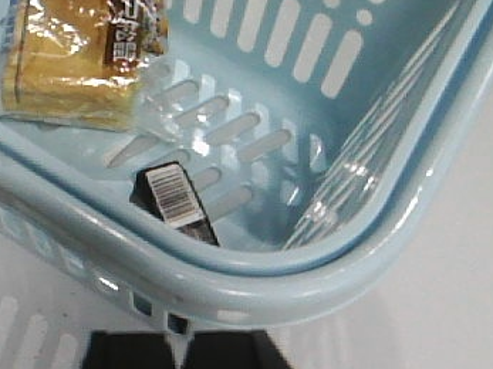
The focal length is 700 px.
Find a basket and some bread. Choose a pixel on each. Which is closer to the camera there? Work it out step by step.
Basket: at (364, 267), depth: about 19.6 cm
Bread: at (81, 36), depth: about 39.3 cm
Compare the depths: 19.6 < 39.3
Answer: basket
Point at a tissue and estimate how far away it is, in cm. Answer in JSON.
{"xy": [175, 199], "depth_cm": 34.1}
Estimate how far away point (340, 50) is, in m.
0.380
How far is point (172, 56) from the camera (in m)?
0.448
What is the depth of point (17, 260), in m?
0.388
